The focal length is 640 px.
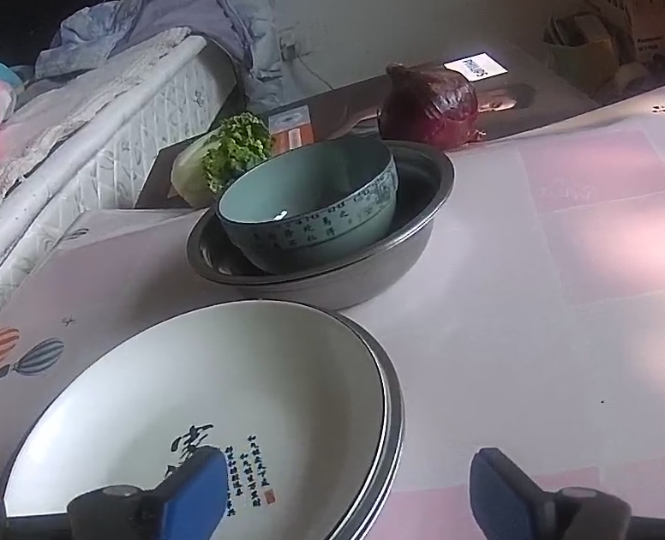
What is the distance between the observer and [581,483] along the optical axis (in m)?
0.228

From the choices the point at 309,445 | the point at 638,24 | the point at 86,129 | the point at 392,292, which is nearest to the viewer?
the point at 309,445

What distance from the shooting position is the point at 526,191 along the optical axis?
424mm

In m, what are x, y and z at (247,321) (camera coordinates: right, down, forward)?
(-0.044, 0.026, 0.326)

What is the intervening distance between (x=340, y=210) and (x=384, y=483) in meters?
0.179

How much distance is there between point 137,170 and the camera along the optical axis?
43.02 inches

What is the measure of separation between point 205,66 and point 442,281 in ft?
4.357

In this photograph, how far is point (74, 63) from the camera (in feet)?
4.324

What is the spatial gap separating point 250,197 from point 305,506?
246 millimetres

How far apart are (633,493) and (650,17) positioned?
1477mm

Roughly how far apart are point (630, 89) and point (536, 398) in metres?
1.372

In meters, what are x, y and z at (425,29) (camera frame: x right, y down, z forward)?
(0.269, -0.710, 1.787)

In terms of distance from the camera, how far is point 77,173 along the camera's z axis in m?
0.895

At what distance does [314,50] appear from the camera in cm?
184.3

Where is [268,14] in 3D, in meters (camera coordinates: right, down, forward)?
(-0.162, -0.649, 1.533)

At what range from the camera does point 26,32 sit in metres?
1.756

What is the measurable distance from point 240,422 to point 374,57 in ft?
5.609

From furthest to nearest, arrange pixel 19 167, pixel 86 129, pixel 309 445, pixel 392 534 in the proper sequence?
pixel 86 129, pixel 19 167, pixel 309 445, pixel 392 534

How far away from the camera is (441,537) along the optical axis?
228mm

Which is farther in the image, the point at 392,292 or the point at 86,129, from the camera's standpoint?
the point at 86,129

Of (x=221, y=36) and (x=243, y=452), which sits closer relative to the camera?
(x=243, y=452)

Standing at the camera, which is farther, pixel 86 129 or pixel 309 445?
pixel 86 129

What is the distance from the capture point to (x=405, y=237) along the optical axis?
33.1 centimetres
